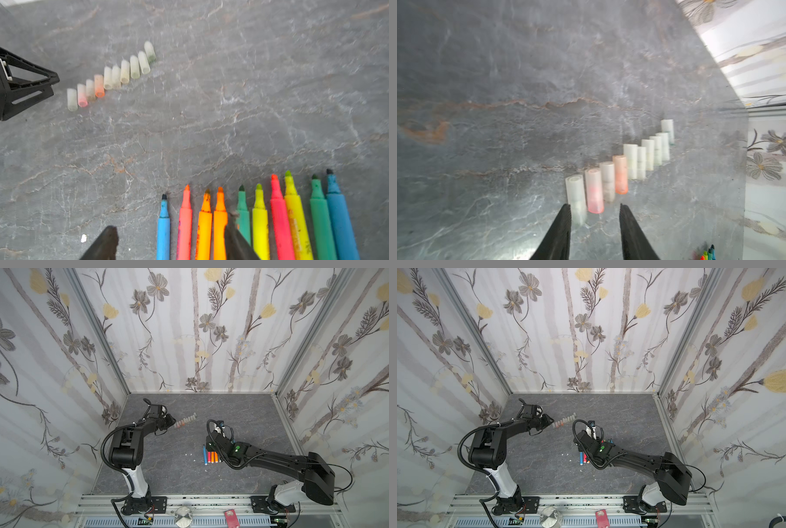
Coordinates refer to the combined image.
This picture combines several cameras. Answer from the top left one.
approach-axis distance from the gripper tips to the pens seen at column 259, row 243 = 5.8 cm.
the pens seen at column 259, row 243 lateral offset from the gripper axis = Right: 9.5 cm.
